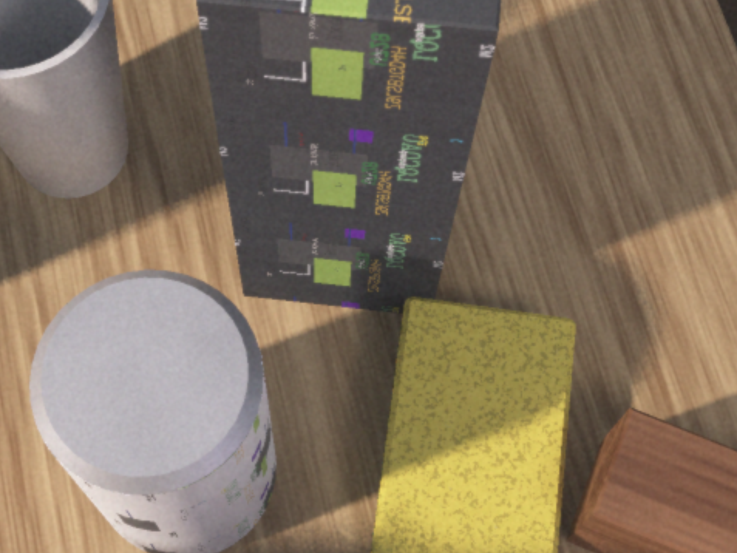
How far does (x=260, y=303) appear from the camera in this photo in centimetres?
49.6

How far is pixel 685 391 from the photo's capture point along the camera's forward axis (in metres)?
0.490

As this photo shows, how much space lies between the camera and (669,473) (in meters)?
0.426

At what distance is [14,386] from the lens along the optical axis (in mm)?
481

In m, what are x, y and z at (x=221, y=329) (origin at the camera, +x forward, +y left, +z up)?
(0.364, 0.042, -0.015)

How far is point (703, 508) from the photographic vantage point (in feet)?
1.384

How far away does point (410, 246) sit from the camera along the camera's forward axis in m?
0.433

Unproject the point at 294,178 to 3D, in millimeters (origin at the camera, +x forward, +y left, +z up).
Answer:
(393, 23, 30)

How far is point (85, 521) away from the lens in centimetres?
46.4

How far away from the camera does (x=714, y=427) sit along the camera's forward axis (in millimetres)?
485

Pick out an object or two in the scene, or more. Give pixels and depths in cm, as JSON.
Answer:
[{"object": "box", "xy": [348, 85], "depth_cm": 33.7}, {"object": "cup", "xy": [23, 17], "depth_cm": 47.1}, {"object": "can", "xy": [158, 411], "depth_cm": 35.5}, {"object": "sponge", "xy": [475, 445], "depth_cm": 45.3}]
